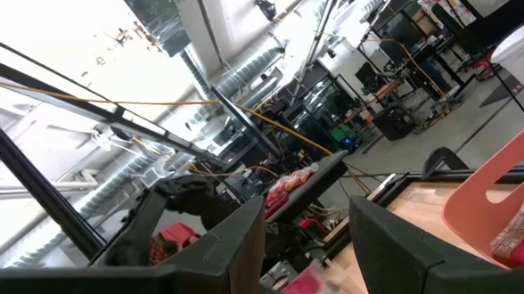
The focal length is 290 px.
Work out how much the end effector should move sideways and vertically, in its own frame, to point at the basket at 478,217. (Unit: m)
right 0.196 m, down 0.112 m
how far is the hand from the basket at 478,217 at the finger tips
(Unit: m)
0.281 m
